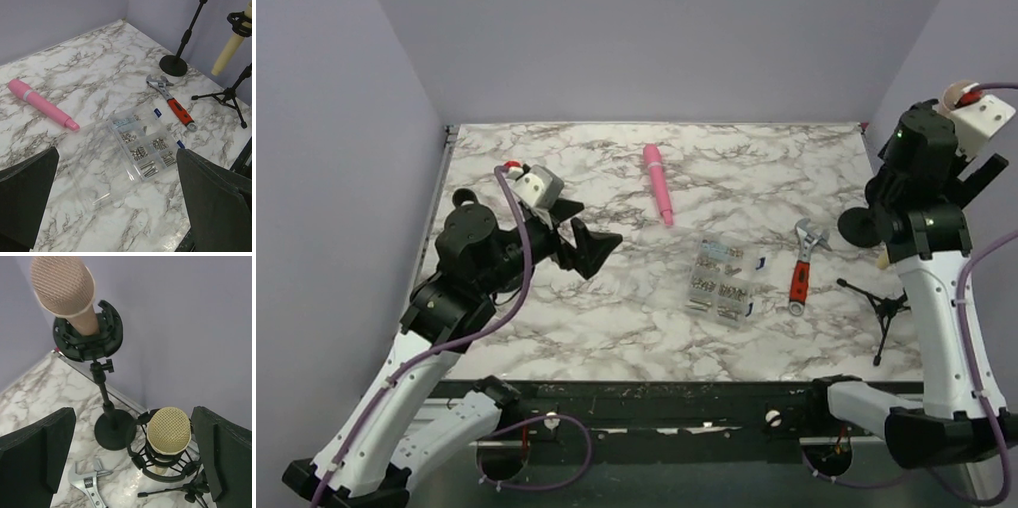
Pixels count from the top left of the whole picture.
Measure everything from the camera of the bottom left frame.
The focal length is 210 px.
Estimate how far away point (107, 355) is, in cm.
32.0
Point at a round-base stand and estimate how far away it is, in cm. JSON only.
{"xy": [109, 432], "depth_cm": 53.0}
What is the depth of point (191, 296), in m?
0.272
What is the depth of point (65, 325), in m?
0.296
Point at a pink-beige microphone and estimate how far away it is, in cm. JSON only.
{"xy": [63, 283], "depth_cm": 15.0}
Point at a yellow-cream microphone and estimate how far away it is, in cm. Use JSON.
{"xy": [169, 429], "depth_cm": 21.1}
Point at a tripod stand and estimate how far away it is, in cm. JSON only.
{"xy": [189, 489], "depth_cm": 42.2}
